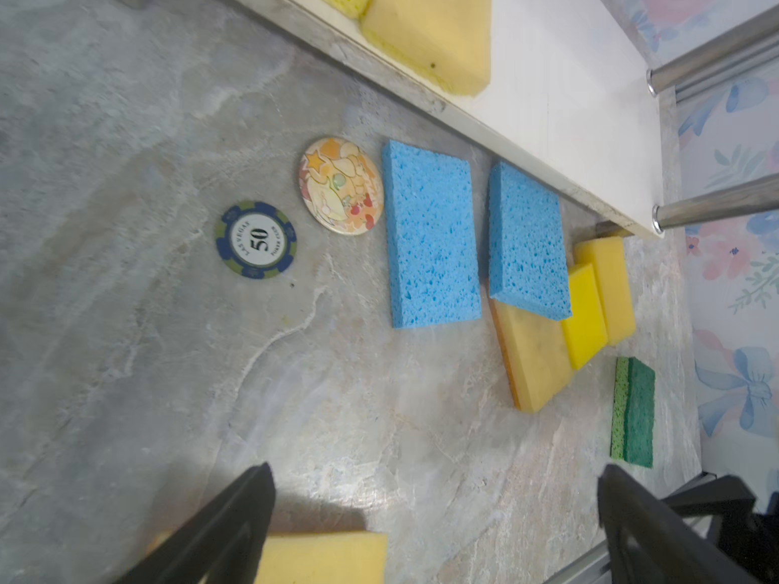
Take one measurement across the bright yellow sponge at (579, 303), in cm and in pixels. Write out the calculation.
Actual span ≈ 8.7 cm
Endpoints: (573, 269), (591, 359)
Span in the image = √((591 − 573)² + (359 − 269)²) = 92 px
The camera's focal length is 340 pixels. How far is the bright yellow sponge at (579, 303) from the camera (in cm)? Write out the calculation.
Depth = focal length × actual span / span in the image = 340 × 8.7 / 92 = 32.2 cm
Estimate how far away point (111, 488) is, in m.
0.144
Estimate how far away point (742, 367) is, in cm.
61.5
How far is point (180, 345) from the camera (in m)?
0.162
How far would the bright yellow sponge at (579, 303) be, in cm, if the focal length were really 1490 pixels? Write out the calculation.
Depth = focal length × actual span / span in the image = 1490 × 8.7 / 92 = 140.9 cm
